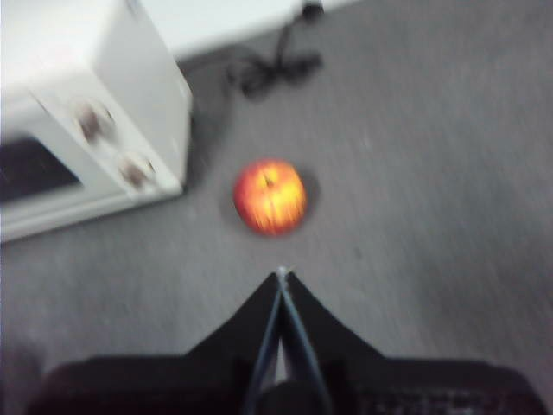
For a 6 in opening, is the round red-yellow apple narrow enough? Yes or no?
Yes.
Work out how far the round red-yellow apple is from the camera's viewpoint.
14.6 in.
